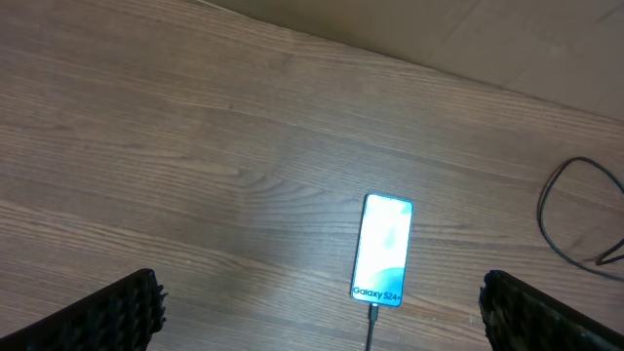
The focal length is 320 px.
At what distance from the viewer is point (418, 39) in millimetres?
499

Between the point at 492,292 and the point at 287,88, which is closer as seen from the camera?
the point at 492,292

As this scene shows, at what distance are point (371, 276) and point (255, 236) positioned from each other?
18.0 centimetres

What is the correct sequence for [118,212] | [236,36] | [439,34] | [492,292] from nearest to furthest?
[492,292] → [118,212] → [439,34] → [236,36]

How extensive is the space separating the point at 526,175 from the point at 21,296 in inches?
30.39

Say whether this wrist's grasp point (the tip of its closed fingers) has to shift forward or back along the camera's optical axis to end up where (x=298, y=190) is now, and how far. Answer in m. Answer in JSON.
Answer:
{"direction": "forward", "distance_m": 0.387}

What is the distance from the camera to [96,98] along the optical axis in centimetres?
47.1

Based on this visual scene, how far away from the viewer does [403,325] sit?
1.523ft

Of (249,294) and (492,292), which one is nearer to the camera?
(492,292)

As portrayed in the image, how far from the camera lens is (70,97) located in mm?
467

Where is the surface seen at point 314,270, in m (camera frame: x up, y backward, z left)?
(-0.137, -0.463, -0.002)

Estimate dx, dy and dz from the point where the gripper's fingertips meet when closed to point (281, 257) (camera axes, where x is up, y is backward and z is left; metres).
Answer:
(-0.085, -0.366, 0.045)

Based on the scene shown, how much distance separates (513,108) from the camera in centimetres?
55.8

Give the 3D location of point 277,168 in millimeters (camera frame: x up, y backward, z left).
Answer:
(13, -485, 54)

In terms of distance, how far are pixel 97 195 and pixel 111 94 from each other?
15.4cm

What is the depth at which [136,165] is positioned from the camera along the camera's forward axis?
46.0cm

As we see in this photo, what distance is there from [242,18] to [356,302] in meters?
0.488

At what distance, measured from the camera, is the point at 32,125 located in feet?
1.488

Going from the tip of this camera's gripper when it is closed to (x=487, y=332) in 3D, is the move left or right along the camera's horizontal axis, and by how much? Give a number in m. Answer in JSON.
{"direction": "right", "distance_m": 0.051}

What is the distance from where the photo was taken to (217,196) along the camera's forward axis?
46.6cm

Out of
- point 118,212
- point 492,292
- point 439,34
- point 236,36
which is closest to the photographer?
point 492,292

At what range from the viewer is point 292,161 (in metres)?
0.490

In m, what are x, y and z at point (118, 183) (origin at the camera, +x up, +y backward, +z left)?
(-0.011, -0.452, 0.279)

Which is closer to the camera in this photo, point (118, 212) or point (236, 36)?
point (118, 212)

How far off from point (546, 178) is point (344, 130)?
360 millimetres

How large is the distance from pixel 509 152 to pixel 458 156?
0.313 feet

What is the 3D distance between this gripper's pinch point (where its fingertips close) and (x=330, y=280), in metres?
0.388
